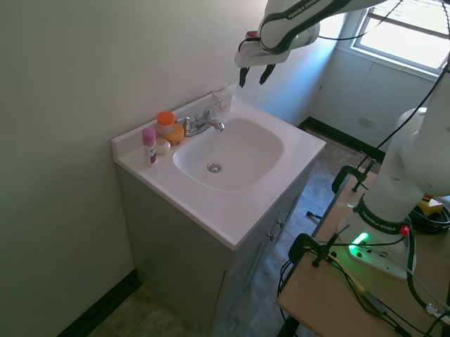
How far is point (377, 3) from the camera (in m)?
0.588
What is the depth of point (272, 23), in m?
0.688
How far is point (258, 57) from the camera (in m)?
0.889
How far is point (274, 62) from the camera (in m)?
0.940
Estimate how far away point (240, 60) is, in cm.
86.1
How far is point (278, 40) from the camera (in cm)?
69.3
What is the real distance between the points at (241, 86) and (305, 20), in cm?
37.2
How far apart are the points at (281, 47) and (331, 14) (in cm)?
13.6
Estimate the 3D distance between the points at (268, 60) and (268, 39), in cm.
21.5
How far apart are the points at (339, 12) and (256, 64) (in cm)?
33.8
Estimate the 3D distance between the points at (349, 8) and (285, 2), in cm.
20.4
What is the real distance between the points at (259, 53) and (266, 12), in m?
0.121
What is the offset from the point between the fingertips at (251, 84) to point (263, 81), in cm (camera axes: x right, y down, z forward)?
4.4, -1.1, 0.1
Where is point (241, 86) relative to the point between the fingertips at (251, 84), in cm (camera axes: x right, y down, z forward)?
-3.8, 1.4, -3.0
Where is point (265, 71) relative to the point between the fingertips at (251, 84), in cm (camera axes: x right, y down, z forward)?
4.7, -3.7, -2.7
